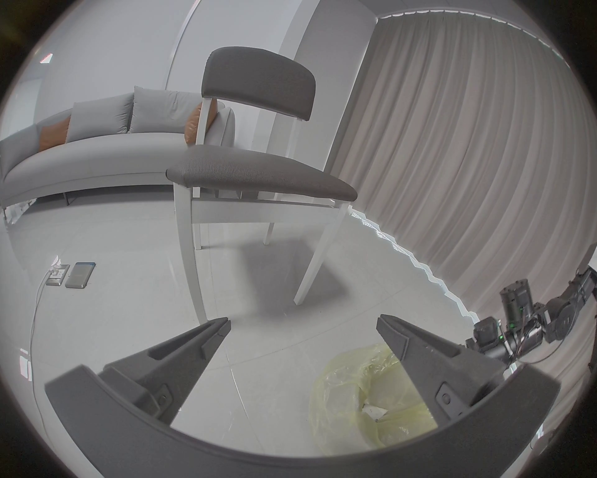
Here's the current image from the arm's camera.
What's the z-distance of pixel 263,313 from the camera (millimeters)?
Approximately 509 mm.

What's the z-distance of pixel 365,233 from the camera (millimeters)?
Approximately 1389 mm.

What's the z-distance of pixel 298,95 from the camera (millimeters)?
Approximately 445 mm.

What's the z-distance of pixel 276,243 from the camera (millimeters)?
Approximately 869 mm.

What's the z-distance of pixel 437,185 from the camera (millimeters)?
Approximately 1012 mm.

What's the z-distance of pixel 410,281 from the camera (millimeters)?
Approximately 950 mm.

Give me the range from the camera to pixel 310,124. [millimeters]
1668 mm from the camera.

